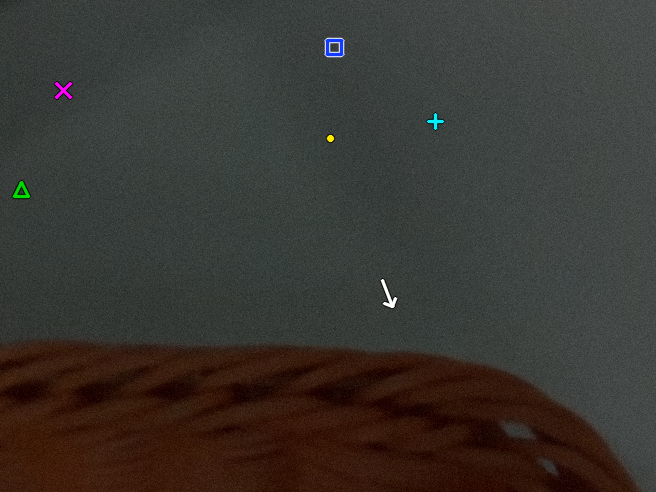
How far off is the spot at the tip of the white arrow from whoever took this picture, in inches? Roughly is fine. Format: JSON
{"value_in": 12}

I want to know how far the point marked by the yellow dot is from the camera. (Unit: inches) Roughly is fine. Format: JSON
{"value_in": 12}

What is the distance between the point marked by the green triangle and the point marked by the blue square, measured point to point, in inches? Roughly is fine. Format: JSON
{"value_in": 4}

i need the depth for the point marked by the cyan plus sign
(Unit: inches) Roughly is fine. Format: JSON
{"value_in": 13}

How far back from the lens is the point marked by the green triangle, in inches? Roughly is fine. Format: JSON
{"value_in": 12}

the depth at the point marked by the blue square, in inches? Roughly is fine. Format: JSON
{"value_in": 13}

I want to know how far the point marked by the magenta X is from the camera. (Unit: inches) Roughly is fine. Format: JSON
{"value_in": 12}

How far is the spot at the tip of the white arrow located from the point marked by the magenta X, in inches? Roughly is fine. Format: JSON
{"value_in": 5}

